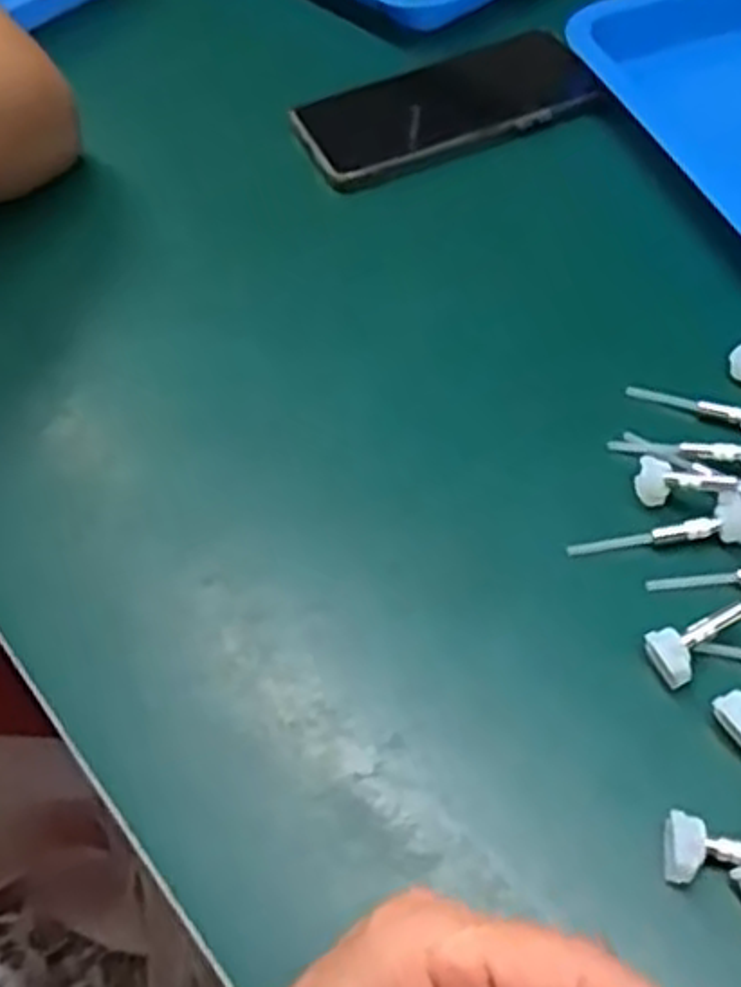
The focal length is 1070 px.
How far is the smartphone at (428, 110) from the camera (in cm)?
59.9
